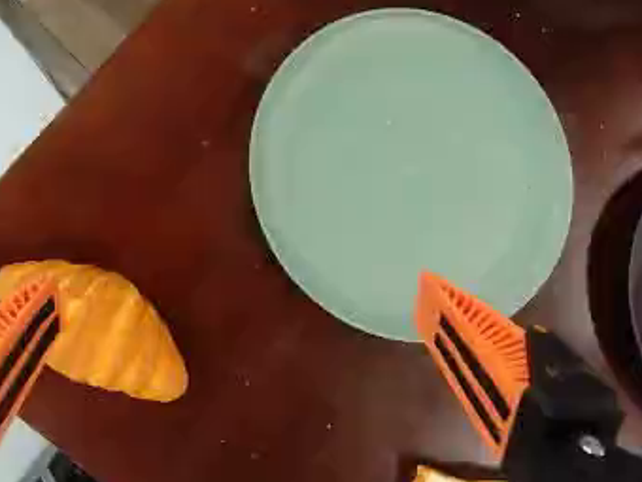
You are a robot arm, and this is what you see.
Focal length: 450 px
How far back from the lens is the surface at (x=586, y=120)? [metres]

~0.424 m.

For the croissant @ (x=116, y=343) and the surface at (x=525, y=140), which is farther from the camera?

The surface at (x=525, y=140).

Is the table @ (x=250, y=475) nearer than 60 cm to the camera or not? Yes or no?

Yes.

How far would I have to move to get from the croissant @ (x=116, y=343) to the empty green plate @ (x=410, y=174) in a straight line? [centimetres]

~25.0 cm.

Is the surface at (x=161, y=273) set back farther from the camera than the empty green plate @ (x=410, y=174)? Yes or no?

No.

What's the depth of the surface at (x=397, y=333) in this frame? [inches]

~13.8 in.

